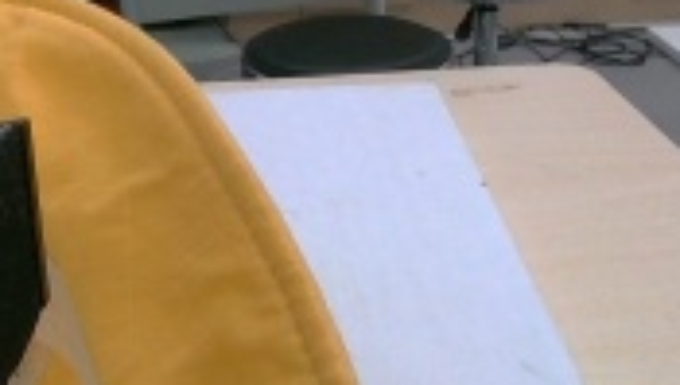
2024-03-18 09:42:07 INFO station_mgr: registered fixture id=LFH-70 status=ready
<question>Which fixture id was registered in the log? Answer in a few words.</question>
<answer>LFH-70</answer>
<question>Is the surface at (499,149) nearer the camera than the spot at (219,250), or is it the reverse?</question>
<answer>the spot at (219,250)</answer>
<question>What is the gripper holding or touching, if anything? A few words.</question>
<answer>Possibly the yellow fabric; contact isn't clear</answer>
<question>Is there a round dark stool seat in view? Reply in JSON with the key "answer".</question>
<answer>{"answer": "yes"}</answer>
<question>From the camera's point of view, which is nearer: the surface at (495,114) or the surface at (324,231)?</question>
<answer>the surface at (324,231)</answer>
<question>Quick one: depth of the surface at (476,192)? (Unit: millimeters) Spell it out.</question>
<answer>three hundred fifty-one millimetres</answer>
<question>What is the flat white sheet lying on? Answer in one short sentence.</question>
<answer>The white sheet is on the light wooden table.</answer>
